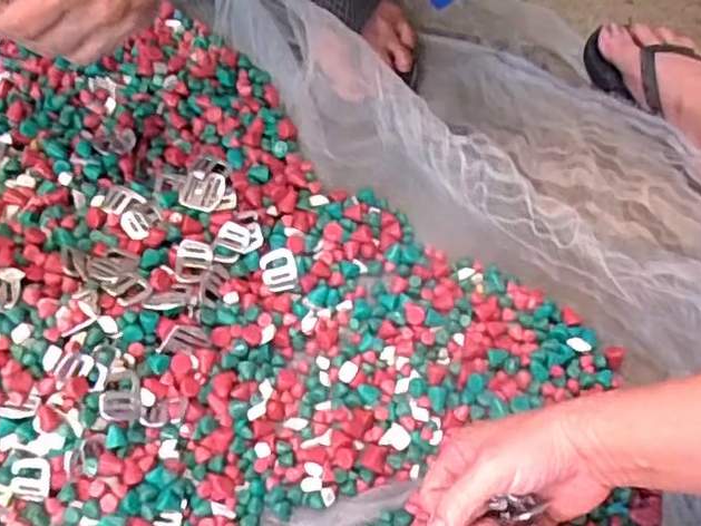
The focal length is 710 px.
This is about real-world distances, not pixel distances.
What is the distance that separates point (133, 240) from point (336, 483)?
23.3cm

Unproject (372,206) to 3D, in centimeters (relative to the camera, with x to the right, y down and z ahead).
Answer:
(1.9, -4.7, 59.3)

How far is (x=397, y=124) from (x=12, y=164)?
307mm

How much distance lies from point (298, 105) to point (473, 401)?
28.3 centimetres

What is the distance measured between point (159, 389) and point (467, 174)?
269 millimetres

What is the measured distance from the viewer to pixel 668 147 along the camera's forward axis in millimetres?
563

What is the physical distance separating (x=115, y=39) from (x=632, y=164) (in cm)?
40.7

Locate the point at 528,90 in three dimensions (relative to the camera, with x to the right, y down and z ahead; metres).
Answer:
(0.152, -0.147, 0.608)

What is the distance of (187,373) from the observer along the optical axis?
1.651ft

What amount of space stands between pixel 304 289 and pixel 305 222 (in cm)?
5.5

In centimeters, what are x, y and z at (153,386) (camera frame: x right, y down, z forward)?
(-13.7, 8.6, 49.7)

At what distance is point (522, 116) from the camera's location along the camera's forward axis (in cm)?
61.5

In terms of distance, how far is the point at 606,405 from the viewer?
385 millimetres

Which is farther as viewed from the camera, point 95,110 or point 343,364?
point 95,110

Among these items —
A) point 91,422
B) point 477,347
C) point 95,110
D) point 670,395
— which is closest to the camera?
point 670,395

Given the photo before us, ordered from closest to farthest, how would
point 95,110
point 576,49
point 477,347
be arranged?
1. point 477,347
2. point 95,110
3. point 576,49

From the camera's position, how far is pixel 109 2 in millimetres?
385

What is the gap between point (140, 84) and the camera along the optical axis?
0.629 m

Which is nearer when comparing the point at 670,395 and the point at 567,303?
the point at 670,395

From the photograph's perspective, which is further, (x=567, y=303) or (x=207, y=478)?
(x=567, y=303)

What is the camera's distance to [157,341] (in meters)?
0.509

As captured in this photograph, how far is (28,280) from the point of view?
50.2 centimetres

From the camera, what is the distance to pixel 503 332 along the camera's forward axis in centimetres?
53.4
